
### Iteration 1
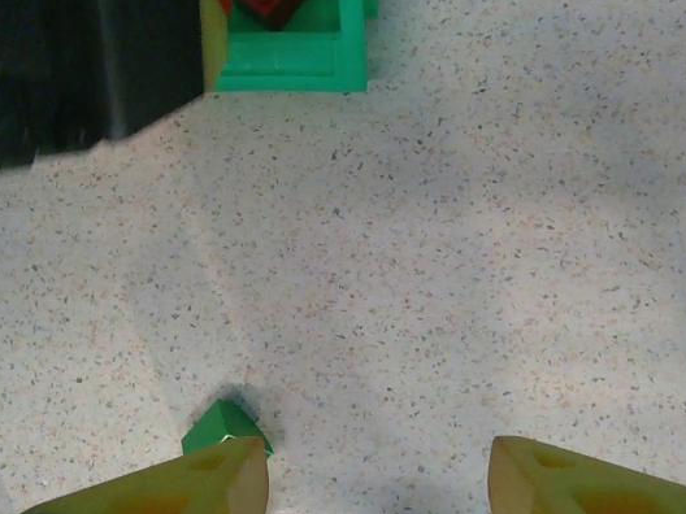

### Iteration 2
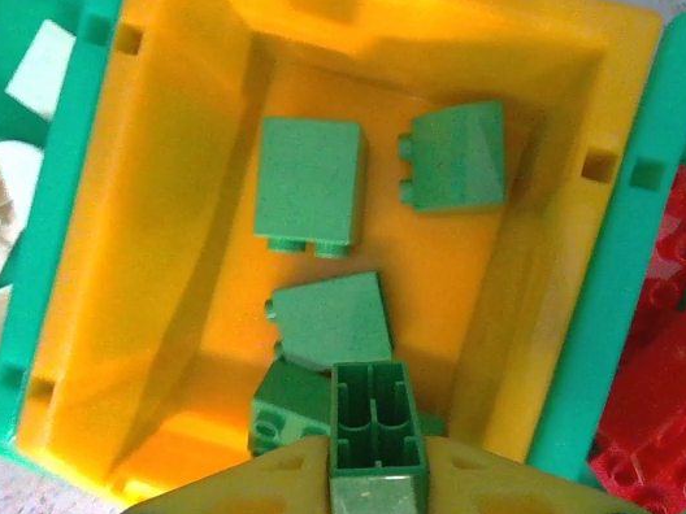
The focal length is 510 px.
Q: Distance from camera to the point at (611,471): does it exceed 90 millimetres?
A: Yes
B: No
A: A
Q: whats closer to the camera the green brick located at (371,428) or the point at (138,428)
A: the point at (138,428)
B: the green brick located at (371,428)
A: B
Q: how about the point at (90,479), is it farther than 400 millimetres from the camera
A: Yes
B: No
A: B
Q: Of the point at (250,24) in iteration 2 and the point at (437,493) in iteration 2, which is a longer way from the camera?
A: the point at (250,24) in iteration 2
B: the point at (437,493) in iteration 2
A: A
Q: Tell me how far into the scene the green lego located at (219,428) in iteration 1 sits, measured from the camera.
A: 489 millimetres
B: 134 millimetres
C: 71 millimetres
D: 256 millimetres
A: D
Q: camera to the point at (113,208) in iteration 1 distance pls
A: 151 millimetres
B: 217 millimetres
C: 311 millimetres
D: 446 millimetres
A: C
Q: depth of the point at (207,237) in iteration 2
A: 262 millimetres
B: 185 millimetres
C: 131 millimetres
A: B
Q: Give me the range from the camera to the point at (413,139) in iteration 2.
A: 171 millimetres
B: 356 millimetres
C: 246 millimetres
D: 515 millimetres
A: A
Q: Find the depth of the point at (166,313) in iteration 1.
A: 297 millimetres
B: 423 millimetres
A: A
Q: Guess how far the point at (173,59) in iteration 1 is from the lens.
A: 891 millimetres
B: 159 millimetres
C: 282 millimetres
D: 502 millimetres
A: B
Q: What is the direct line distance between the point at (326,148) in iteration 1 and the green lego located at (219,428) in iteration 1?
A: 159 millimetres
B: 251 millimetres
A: A
